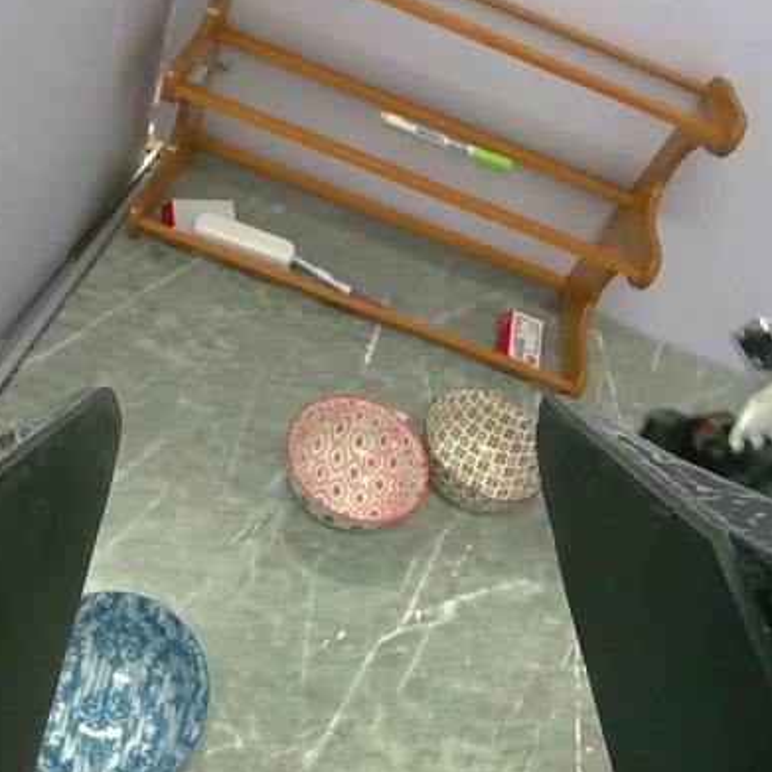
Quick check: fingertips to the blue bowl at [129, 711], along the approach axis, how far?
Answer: Approximately 3.5 cm.
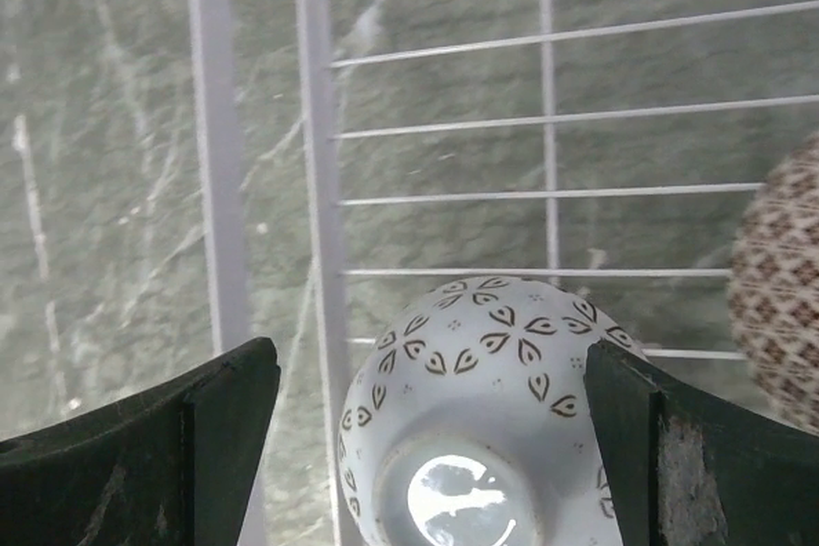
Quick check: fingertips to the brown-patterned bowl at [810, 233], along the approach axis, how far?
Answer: Approximately 1.3 cm.
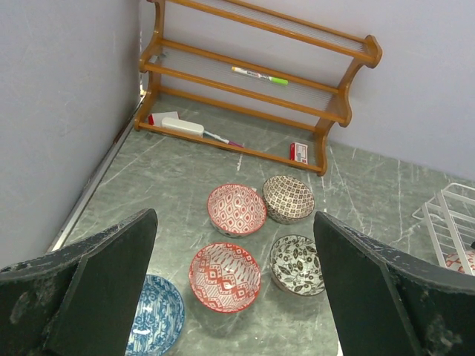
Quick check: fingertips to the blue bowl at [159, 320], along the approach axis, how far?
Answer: Approximately 3.8 cm.
